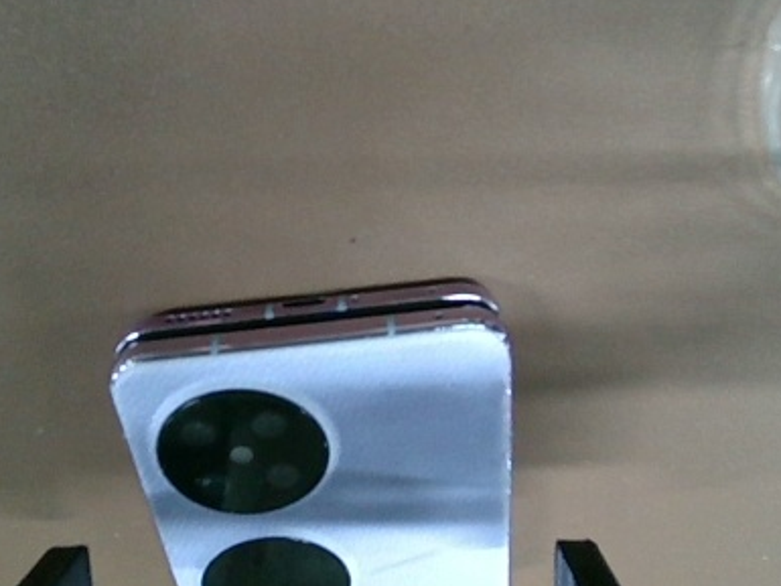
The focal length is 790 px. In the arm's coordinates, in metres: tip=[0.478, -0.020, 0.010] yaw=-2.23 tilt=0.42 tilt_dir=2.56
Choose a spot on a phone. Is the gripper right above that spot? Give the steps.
Phone: at (315, 479)
Going straight down, the gripper lands at: (324, 552)
Gap right in the image ≈ 0.000 m
Gap up in the image ≈ 0.021 m
Image right, in the arm's axes = (cos(yaw), sin(yaw)) = (cos(-2.23), sin(-2.23)) = (-0.612, -0.790)
Image up, in the arm's axes = (-sin(yaw), cos(yaw)) = (0.790, -0.612)
Move = gap right · image right + gap up · image up = 0.000 · (-0.612, -0.790) + 0.021 · (0.790, -0.612) = (0.017, -0.013) m
New position = tip + move = (0.478, -0.020) + (0.017, -0.013) = (0.495, -0.033) m
Length of the move = √(0.017² + (-0.013)²) = 0.021 m
Lined up (within 0.02 m)? 0.021 ≥ 0.02, so no
